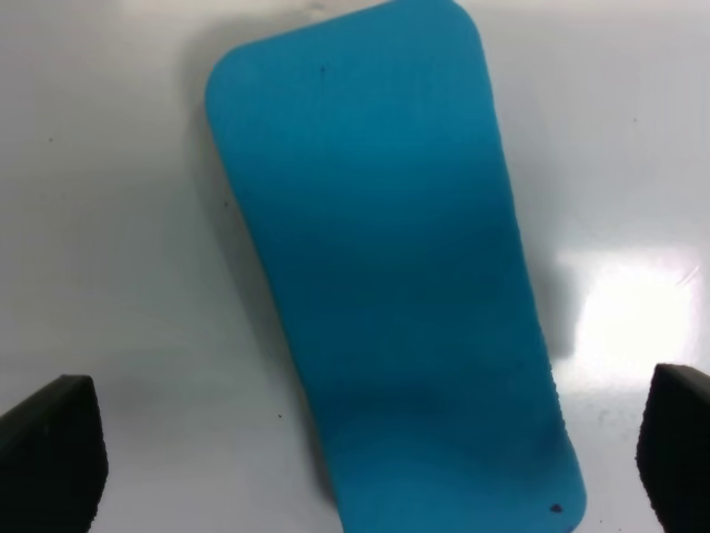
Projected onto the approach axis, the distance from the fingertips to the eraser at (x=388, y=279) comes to 3 cm.
